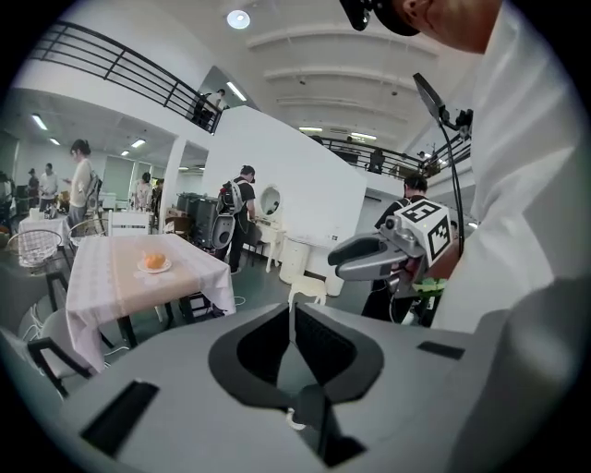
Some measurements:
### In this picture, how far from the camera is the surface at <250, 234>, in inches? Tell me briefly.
The surface at <250, 234> is at a depth of 89.1in.

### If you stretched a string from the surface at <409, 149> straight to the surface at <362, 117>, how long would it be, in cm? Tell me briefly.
The 3D distance between the surface at <409, 149> and the surface at <362, 117> comes to 253.4cm.

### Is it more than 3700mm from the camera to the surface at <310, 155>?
no

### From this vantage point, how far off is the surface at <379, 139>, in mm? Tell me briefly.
In camera coordinates, the surface at <379, 139> has a depth of 5430mm.

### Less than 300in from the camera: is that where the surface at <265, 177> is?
yes

